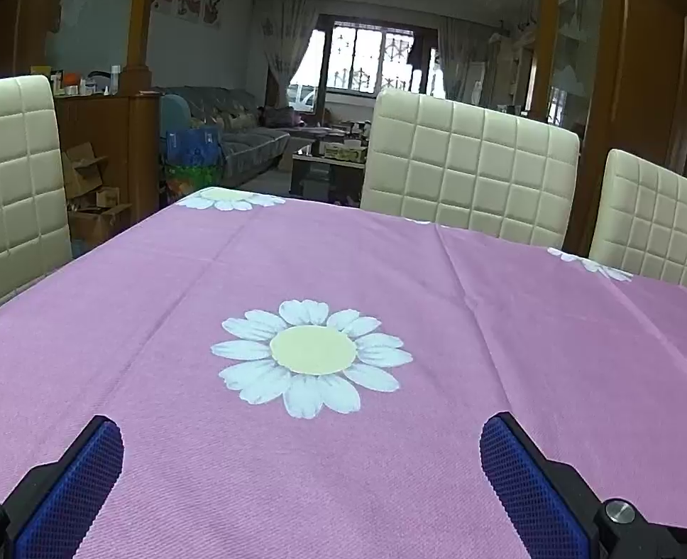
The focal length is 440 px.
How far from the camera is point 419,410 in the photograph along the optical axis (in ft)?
0.826

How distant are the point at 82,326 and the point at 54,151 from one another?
1.381 ft

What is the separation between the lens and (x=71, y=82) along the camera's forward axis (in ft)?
6.489

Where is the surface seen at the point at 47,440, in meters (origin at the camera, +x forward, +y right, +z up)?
(0.173, -0.148, -0.081)

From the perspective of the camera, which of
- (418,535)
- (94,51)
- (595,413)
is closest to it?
(418,535)

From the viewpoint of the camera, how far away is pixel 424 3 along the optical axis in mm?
4376

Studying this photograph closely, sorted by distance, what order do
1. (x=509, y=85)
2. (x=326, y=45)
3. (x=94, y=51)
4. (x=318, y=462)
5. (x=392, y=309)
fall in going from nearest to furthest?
(x=318, y=462) < (x=392, y=309) < (x=94, y=51) < (x=509, y=85) < (x=326, y=45)

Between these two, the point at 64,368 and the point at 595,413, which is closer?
the point at 64,368

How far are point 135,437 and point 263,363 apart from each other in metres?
0.098

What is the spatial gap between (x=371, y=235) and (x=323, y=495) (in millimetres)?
382

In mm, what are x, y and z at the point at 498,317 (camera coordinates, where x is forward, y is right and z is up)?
(385, 143, -33)

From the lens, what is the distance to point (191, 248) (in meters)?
0.419

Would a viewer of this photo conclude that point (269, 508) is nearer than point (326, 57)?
Yes

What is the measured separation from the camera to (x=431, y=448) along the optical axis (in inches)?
8.76

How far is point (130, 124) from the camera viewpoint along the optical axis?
195.6cm

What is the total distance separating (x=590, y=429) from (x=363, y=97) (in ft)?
17.302

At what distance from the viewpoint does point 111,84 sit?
1968 millimetres

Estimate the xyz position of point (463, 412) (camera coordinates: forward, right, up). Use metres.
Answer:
(0.255, 0.075, -0.080)

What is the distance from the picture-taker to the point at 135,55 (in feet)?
6.173

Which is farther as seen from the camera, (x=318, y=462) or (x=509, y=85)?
(x=509, y=85)

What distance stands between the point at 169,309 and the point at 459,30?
5.507 m

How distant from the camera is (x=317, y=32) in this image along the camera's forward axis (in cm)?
479.6

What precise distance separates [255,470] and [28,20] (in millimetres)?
2768
